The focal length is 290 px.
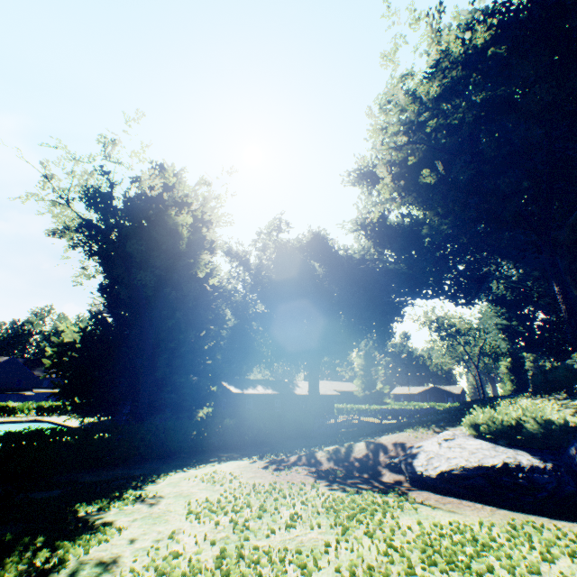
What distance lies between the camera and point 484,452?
815 centimetres

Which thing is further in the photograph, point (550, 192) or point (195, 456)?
point (550, 192)

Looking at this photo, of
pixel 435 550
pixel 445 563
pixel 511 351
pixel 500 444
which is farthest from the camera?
pixel 511 351

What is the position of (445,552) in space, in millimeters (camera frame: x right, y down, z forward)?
(2582, 4328, 4734)

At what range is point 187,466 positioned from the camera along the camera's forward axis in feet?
43.0

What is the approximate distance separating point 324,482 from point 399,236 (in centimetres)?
2365

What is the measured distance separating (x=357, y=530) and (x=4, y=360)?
94.9m

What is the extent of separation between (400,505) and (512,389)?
68808mm

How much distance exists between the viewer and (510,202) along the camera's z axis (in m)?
19.0

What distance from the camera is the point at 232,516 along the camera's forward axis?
6055 millimetres

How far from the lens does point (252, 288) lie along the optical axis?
3947cm

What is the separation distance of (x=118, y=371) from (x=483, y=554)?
66.9 feet

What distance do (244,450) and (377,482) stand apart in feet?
39.5

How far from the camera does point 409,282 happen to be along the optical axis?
27.1 meters

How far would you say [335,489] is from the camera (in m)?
8.05

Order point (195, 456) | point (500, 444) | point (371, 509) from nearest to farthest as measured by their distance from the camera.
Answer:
point (371, 509), point (500, 444), point (195, 456)

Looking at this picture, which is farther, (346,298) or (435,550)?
(346,298)

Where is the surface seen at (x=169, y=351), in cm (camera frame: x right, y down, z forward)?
(-917, 481, 2216)

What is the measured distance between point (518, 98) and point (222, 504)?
2596 cm

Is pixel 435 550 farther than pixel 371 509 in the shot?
No

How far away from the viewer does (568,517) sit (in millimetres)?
6355

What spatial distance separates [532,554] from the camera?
15.4 feet

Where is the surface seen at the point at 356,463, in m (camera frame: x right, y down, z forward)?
(2.42, 6.23, 10.24)
